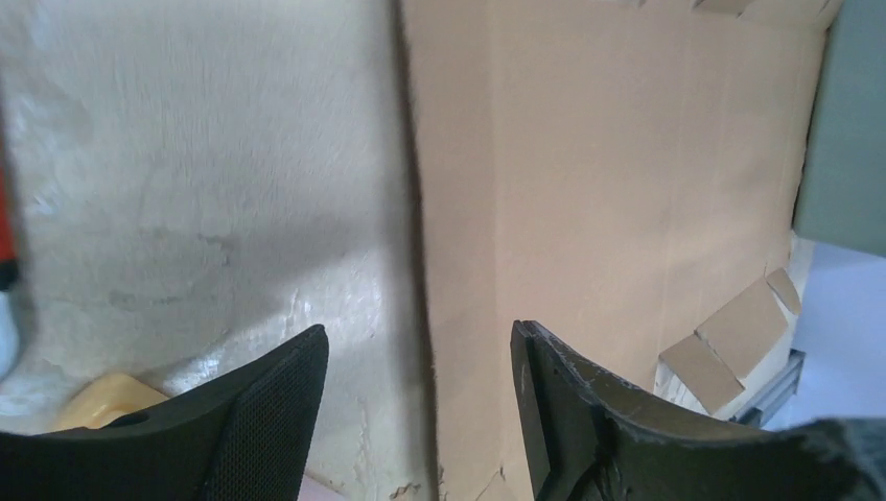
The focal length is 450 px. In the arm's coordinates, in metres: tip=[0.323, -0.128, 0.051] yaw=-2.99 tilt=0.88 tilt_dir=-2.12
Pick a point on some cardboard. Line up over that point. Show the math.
Cardboard: at (610, 114)
Going straight down, the gripper lands at: (364, 297)
Gap right in the image ≈ 0.160 m
Gap up in the image ≈ 0.081 m
Image right, in the arm's axes = (cos(yaw), sin(yaw)) = (cos(-2.99), sin(-2.99)) = (-0.989, -0.151)
Image up, in the arm's axes = (-sin(yaw), cos(yaw)) = (0.151, -0.989)
Move = gap right · image right + gap up · image up = 0.160 · (-0.989, -0.151) + 0.081 · (0.151, -0.989) = (-0.146, -0.104) m
New position = tip + move = (0.323, -0.128) + (-0.146, -0.104) = (0.177, -0.232) m
Length of the move = √((-0.146)² + (-0.104)²) = 0.179 m
Lined up before the move (within 0.02 m)? 0.179 ≥ 0.02, so no
